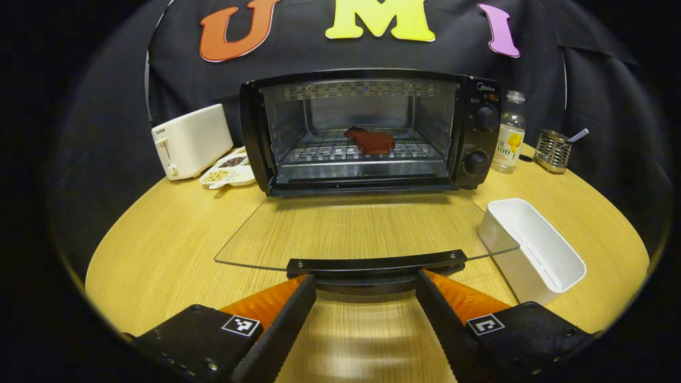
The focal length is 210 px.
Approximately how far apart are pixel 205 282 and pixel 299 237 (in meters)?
0.132

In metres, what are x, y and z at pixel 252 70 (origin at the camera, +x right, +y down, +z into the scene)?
(-0.271, -0.393, 0.480)

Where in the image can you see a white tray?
(535, 251)

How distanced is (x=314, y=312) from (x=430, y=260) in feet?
0.360

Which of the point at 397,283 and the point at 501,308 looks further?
the point at 397,283

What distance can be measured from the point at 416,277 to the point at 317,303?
0.295ft

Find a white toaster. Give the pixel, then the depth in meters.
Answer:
[191, 139], 0.360 meters

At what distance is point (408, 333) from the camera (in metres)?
0.124

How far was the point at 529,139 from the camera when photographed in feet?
1.752

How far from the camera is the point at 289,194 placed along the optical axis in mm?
278

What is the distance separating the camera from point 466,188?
0.927ft

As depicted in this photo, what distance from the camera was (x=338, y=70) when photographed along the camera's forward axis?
0.190 meters

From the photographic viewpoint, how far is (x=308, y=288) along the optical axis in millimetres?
130

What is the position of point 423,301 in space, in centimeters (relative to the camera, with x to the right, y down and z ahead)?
(5.3, 8.5, 11.5)

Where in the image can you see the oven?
(371, 131)

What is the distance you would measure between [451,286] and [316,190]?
0.682ft

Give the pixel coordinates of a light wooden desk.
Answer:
(166, 235)

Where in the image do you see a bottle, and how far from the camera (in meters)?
[510, 141], 0.275 meters

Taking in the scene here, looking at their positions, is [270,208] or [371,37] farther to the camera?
[371,37]

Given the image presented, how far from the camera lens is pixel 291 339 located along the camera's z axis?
84 mm

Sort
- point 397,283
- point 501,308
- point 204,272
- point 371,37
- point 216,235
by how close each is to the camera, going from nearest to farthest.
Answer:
point 501,308
point 397,283
point 204,272
point 216,235
point 371,37

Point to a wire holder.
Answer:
[553, 151]

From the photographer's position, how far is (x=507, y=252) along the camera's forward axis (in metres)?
0.145
